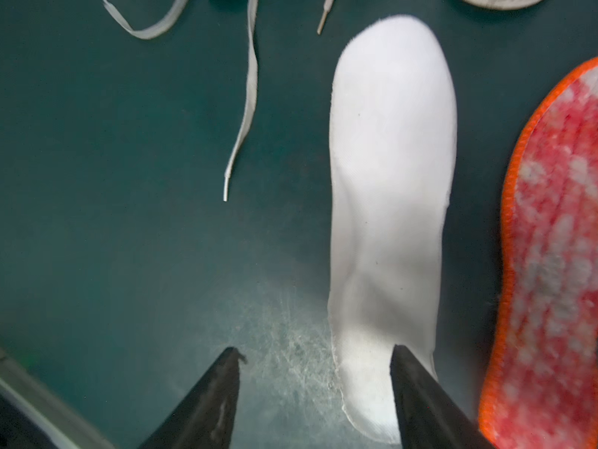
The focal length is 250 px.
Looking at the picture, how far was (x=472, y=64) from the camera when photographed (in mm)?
173

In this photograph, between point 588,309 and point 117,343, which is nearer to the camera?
point 588,309

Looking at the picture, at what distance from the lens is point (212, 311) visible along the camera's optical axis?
208mm

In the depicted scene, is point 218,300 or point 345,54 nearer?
point 345,54

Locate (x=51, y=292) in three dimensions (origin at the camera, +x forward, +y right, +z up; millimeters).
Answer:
(258, -242, -62)

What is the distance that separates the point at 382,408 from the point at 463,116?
0.188m

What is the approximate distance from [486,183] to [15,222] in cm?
44.8

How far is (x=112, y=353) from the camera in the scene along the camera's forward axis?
0.753 feet

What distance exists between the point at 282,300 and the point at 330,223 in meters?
0.065

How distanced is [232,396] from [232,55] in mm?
249

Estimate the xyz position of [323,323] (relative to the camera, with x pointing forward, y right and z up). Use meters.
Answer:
(0.182, 0.018, -0.067)

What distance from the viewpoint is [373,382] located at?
15.8 centimetres

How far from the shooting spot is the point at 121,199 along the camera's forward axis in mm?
248

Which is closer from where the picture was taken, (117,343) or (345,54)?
(345,54)

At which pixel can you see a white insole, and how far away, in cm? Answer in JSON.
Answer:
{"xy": [387, 195], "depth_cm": 16.0}

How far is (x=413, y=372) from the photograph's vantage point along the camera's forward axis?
0.271ft

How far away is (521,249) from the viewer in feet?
0.474

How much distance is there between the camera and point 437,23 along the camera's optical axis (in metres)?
0.183
